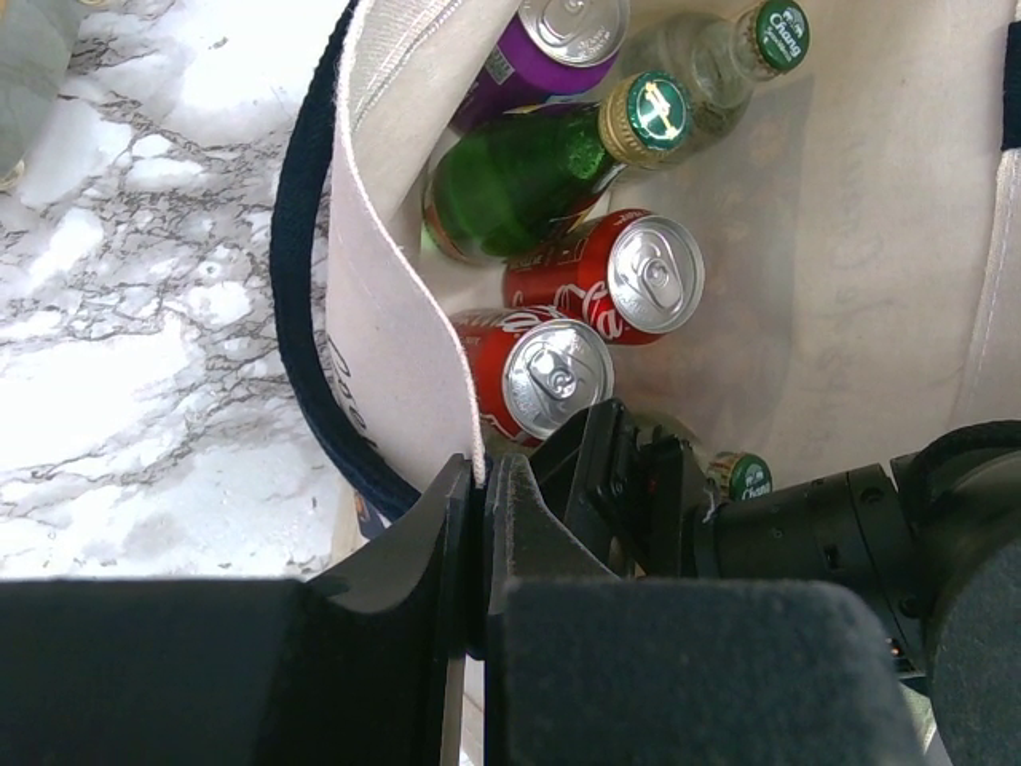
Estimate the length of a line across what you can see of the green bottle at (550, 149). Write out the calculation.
True size: about 4.7 cm
Edge pixels: (529, 110), (584, 214)
Size in pixels = sqrt((584 - 529)^2 + (214 - 110)^2) = 118 px
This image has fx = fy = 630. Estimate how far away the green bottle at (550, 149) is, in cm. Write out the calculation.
Distance from the camera = focal length * true size / size in pixels = 630 * 4.7 / 118 = 25.1 cm
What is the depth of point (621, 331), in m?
0.289
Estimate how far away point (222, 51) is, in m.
0.311
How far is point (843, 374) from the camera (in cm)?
27.9
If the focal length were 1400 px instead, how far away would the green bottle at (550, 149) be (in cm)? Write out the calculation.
Distance from the camera = focal length * true size / size in pixels = 1400 * 4.7 / 118 = 55.8 cm
